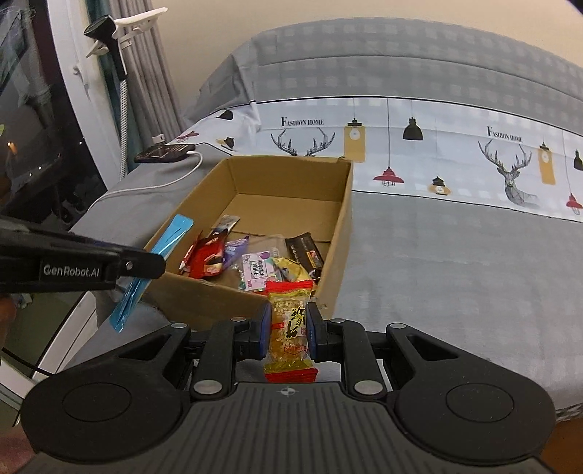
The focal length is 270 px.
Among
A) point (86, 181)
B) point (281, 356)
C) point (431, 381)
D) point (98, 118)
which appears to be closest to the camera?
point (431, 381)

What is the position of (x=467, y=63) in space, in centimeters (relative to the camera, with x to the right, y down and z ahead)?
(50.2, -50.6, 51.7)

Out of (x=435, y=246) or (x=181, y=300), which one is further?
(x=435, y=246)

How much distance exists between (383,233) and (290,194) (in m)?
0.218

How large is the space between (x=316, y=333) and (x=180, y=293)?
301 mm

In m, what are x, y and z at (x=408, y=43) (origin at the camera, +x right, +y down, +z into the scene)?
(0.333, -0.557, 0.555)

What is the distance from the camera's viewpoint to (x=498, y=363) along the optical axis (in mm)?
280

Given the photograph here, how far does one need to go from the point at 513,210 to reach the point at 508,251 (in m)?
0.172

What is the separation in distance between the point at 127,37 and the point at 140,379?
1011mm

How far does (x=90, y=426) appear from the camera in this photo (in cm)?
3.5

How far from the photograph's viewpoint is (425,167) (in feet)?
2.125

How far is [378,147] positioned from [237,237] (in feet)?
1.518

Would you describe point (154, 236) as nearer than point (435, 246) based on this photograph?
Yes

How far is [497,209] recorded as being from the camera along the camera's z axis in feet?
1.717

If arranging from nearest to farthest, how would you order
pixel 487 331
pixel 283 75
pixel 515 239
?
1. pixel 487 331
2. pixel 515 239
3. pixel 283 75

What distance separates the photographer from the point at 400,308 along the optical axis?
39.4cm

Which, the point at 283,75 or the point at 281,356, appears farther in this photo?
the point at 283,75

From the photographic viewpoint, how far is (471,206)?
1.794ft

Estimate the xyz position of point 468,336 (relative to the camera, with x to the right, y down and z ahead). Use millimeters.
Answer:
(269, 139, 328)

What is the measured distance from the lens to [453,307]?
0.374 m

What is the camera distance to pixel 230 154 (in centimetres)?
61.8

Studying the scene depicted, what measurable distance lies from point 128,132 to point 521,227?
1258 mm

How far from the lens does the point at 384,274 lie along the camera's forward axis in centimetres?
45.2
